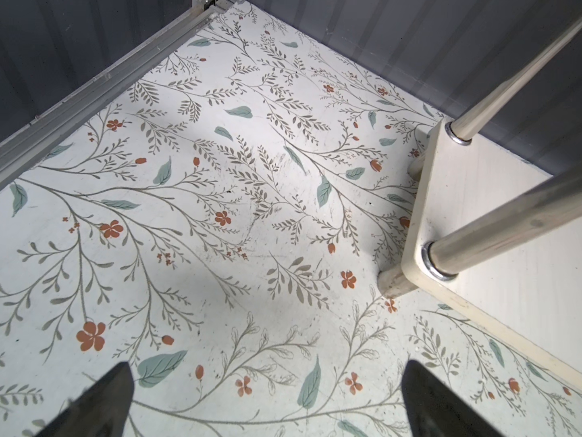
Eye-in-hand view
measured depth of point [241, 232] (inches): 9.6
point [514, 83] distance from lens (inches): 9.8
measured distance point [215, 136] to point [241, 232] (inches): 4.3
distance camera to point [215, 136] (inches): 11.2
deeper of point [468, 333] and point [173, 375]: point [468, 333]
